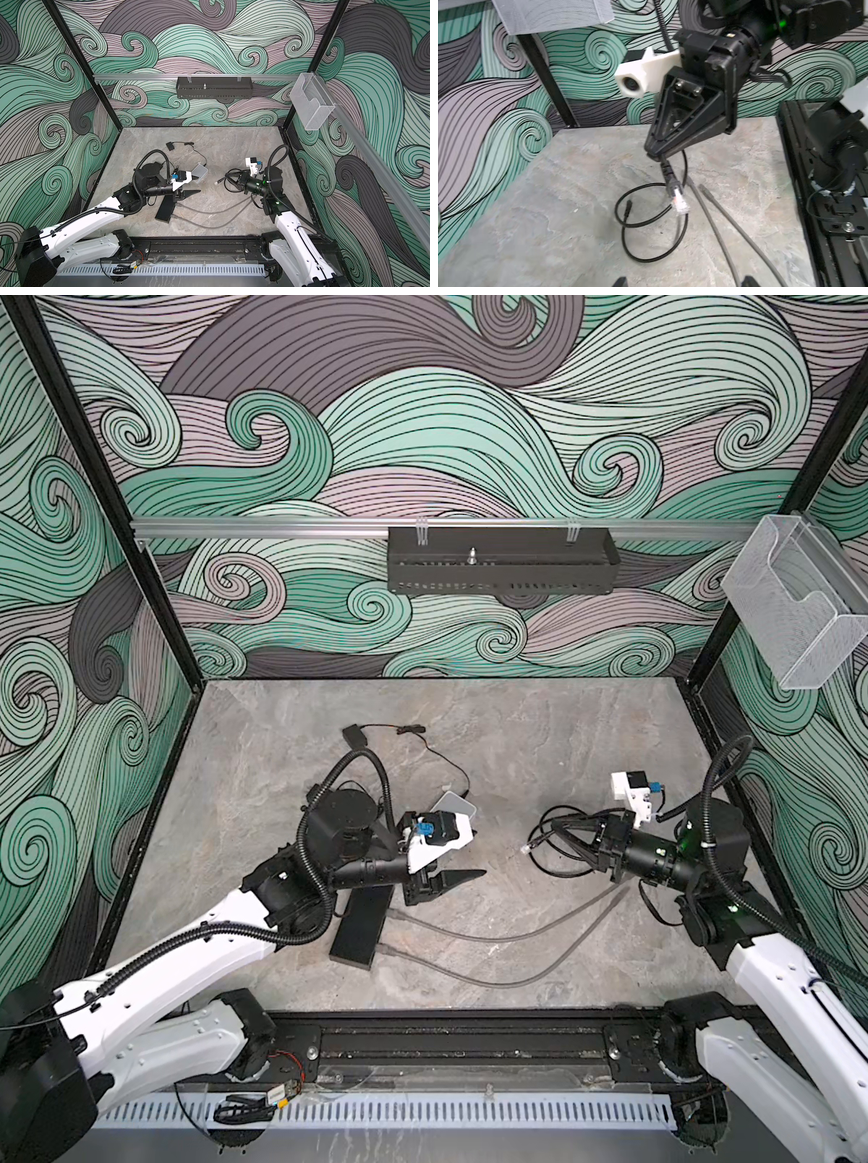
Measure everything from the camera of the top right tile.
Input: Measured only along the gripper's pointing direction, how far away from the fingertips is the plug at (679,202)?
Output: About 3.0 in.
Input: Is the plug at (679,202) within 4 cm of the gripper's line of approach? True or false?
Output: True.
